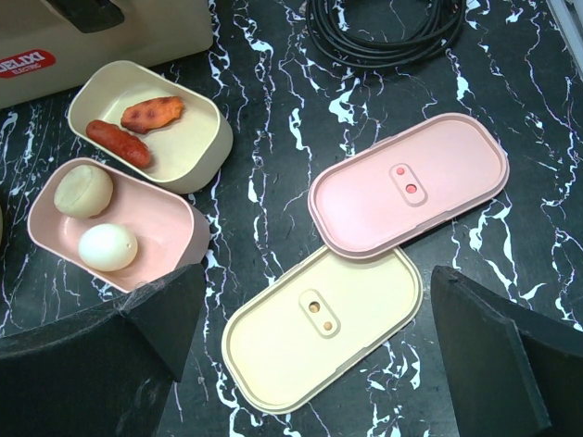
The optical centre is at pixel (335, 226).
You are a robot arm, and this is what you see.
**Give the coordinates of the pink lid relative to where the fingertips meet when the gripper is closed, in centimeters, camera axes x right, y down, z forward.**
(9.9, -6.9, 23.2)

**vector from the fingertips to the egg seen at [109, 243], camera axes (x right, y down, z forward), in centimeters?**
(-20.7, -0.2, 23.2)

